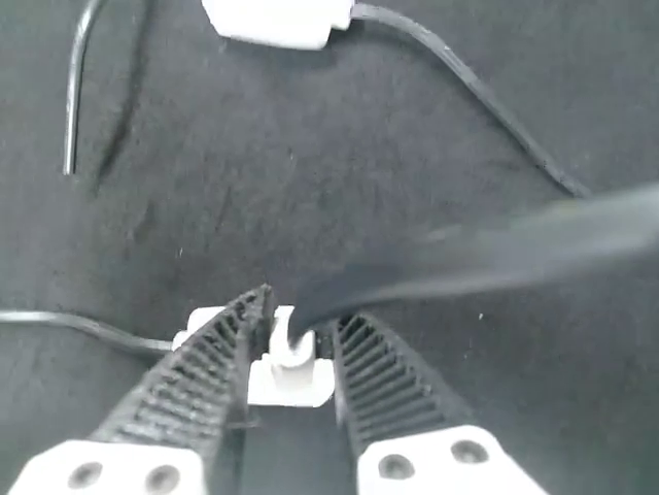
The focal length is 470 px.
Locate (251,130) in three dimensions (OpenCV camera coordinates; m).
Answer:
(-0.028, -0.043, 0.184)

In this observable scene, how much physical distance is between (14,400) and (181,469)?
146mm

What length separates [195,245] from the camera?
0.588ft

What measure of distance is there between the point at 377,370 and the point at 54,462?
0.059 m

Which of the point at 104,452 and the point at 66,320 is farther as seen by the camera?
the point at 66,320

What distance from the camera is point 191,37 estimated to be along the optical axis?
19.6 cm

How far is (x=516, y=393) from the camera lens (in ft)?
0.501

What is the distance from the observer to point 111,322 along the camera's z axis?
179 mm

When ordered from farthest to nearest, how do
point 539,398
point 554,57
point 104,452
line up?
point 554,57 → point 539,398 → point 104,452

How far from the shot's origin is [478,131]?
0.171 m

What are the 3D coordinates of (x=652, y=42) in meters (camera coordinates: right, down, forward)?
(0.119, -0.071, 0.168)

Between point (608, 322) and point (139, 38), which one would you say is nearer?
point (608, 322)

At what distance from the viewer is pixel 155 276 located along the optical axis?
17.9cm

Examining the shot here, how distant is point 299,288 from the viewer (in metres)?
0.169

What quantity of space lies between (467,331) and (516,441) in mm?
37

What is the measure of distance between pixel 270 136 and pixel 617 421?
153mm

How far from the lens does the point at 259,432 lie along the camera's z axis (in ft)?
0.533

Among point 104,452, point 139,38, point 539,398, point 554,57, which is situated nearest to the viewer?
point 104,452

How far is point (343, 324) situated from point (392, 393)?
27 millimetres

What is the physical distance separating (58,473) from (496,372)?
0.422ft

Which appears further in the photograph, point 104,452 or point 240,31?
point 240,31

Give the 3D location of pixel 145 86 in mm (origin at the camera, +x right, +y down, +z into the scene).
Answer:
(-74, -64, 195)

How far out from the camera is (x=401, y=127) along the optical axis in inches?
6.91
